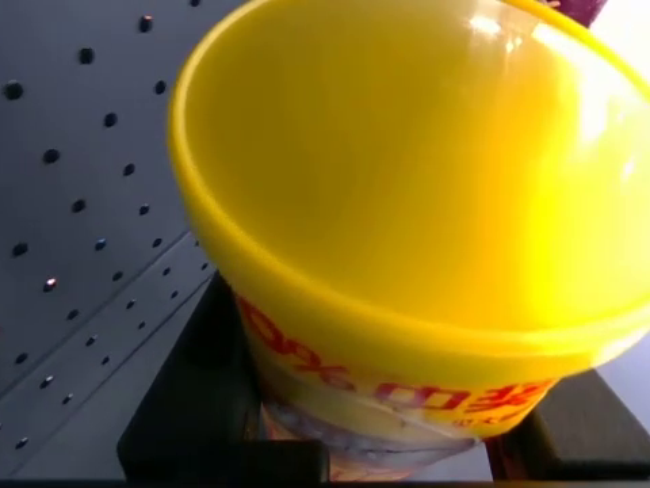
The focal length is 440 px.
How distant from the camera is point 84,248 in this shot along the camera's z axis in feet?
0.630

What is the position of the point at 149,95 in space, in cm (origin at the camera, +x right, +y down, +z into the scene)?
(-7.1, -6.0, 18.0)

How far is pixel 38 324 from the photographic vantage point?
7.55 inches

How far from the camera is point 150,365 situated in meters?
0.250

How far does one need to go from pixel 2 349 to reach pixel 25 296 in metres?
0.026

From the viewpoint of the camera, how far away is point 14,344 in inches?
7.35

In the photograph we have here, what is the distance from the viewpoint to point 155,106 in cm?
18.5

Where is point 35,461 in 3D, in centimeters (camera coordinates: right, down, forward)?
(-14.5, 10.9, 21.9)

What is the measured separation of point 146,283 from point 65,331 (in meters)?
0.045

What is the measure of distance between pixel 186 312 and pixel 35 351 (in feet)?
0.292

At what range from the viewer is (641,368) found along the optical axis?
25.7 cm

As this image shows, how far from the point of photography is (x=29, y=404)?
0.210 metres

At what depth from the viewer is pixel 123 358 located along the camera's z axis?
0.824 ft

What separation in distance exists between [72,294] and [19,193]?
6.0 centimetres

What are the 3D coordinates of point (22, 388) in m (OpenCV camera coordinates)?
(-0.139, 0.066, 0.202)

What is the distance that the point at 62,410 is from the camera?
0.229 m
